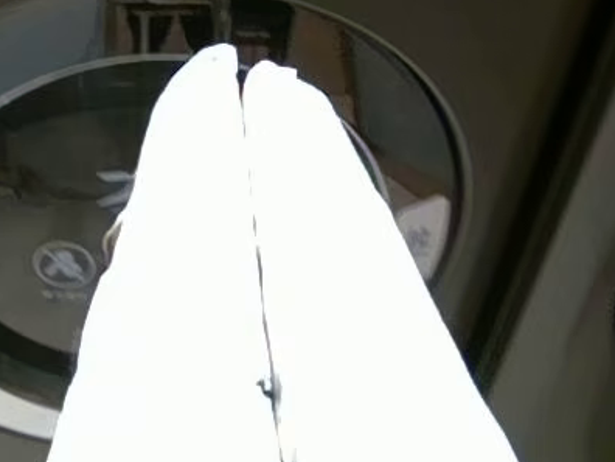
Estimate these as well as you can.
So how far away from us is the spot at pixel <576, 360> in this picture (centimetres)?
I'd say 105.7 centimetres.

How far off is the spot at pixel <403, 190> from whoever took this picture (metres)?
The camera is 0.878 metres from the spot at pixel <403, 190>.

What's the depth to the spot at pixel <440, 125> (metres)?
Roughly 0.836 metres from the viewpoint.

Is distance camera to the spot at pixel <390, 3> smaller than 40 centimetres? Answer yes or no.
No.

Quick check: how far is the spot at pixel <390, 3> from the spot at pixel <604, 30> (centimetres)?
20.9 centimetres or so.

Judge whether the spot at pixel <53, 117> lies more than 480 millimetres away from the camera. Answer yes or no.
Yes.

